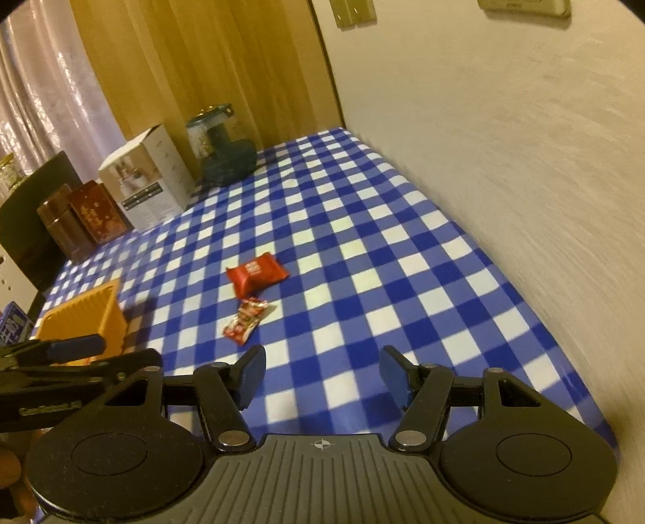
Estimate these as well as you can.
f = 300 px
Q1. From where this photo was taken, how far away is the surface at (406,149)? Roughly is fine.
A1. around 16 inches

Q2. does the surface at (554,328) sit further than 13 inches away from the lens
A2. no

Q3. Distance of the surface at (516,210) from the lens? Roughly is fine.
A3. around 9 inches

Q4. What is the depth value of the surface at (401,290)? Roughly is fine.
A4. around 12 inches

Q5. Is the gap between the camera and the surface at (529,121) smaller than 5 inches?
A5. no

Q6. How far into the scene is the surface at (418,245), counting from the camera? Roughly is fine.
A6. around 13 inches

